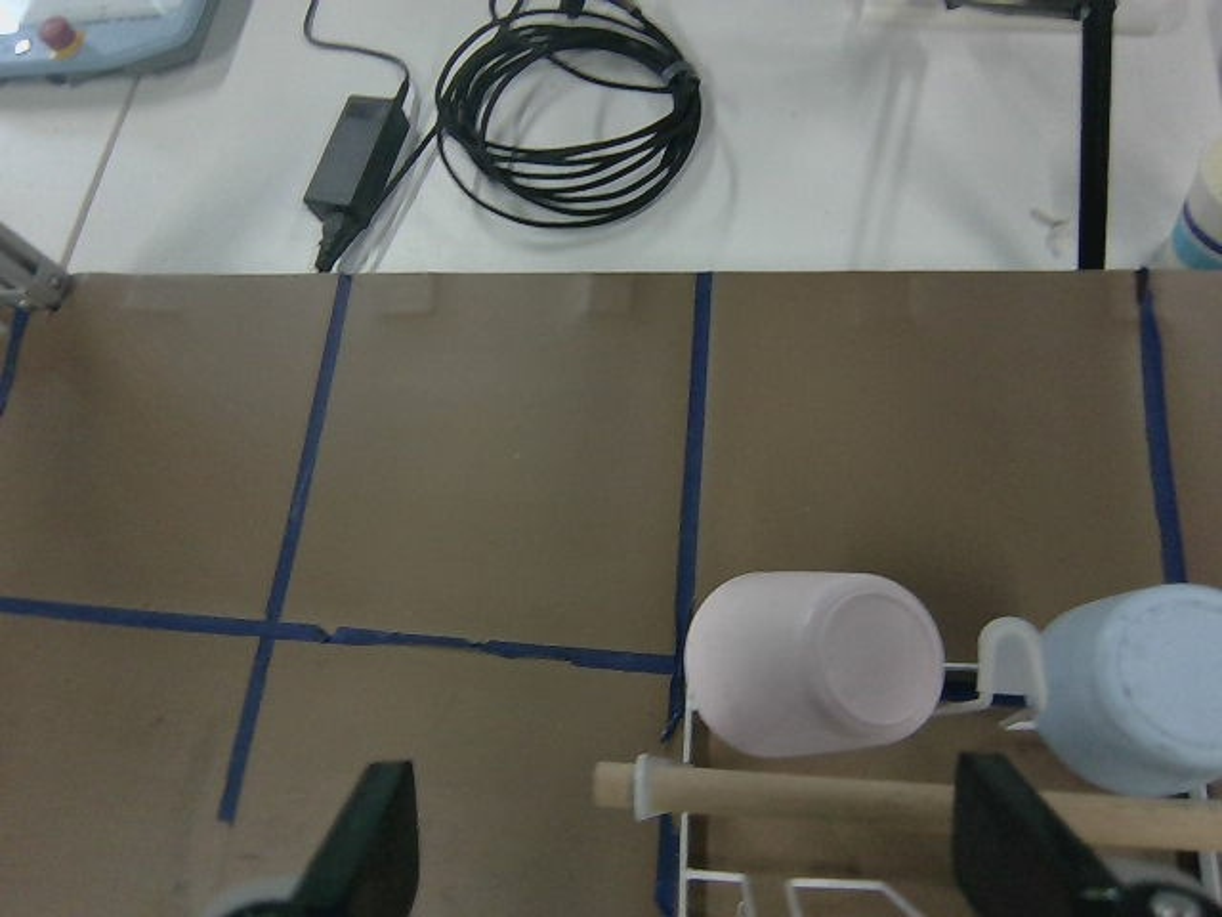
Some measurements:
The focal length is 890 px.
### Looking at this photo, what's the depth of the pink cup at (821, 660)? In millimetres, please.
Looks like 298 millimetres.

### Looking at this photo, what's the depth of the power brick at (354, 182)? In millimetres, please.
Looks like 676 millimetres.

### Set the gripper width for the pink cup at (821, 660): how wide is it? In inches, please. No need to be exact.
3 inches

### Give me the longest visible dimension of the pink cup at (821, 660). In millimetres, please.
99 millimetres or so.

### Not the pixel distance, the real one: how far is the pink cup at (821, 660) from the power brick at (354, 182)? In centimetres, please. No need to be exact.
Roughly 54 centimetres in a straight line.

